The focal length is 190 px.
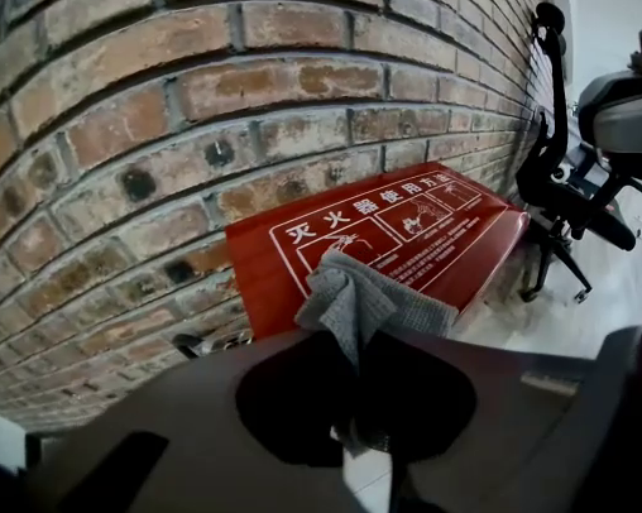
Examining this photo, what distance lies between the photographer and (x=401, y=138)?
0.811 feet

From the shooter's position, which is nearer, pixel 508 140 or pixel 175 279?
pixel 175 279

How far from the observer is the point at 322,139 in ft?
0.654

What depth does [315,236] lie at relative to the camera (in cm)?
17.0

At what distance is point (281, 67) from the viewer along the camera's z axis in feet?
0.428

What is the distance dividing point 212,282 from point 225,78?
0.789 ft

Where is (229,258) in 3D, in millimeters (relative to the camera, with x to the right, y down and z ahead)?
(-120, 4, 242)

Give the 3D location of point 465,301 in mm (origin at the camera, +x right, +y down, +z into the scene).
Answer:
(105, 36, 118)

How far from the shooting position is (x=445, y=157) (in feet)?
1.073

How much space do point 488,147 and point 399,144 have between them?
1.475 feet

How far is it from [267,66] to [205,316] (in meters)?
0.339

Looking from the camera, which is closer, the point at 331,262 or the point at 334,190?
the point at 331,262

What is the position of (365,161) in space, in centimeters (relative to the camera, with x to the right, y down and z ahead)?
(6.3, -13.7, 24.7)

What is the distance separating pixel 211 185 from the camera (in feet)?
0.583

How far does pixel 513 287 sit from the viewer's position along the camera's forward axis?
59.0cm

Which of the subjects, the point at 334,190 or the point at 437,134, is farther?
the point at 437,134

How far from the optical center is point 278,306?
132mm

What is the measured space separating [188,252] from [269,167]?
5.47 inches

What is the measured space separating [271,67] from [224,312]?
334 mm

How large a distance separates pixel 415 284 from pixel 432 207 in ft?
0.358

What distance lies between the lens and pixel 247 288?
5.61 inches

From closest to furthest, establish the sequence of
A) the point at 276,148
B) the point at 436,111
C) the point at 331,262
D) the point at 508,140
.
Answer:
1. the point at 331,262
2. the point at 276,148
3. the point at 436,111
4. the point at 508,140

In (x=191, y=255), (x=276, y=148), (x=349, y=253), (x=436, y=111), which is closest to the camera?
(x=349, y=253)
